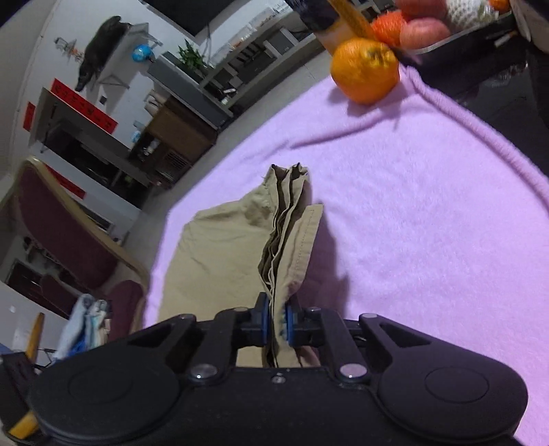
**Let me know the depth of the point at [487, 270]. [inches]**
5.3 in.

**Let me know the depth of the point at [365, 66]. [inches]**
9.5 in.

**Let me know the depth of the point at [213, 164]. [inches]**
74.5 in.

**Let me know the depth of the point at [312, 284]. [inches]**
9.3 in.

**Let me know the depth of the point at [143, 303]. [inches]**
20.2 in.

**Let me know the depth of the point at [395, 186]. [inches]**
8.8 in.

